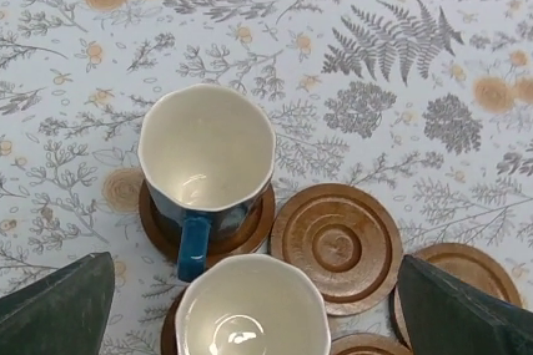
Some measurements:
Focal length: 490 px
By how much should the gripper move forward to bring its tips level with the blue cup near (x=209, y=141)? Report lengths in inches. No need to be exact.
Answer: Roughly 6 inches ahead of the tips.
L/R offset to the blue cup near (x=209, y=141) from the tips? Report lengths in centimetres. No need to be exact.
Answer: Approximately 3 centimetres left.
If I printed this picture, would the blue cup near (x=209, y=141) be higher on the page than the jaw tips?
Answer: Yes.
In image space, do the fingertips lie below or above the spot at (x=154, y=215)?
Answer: In the shot, the fingertips are below the spot at (x=154, y=215).
